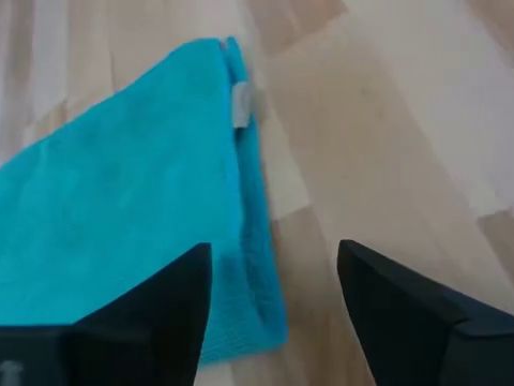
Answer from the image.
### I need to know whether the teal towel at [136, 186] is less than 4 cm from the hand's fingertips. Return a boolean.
false

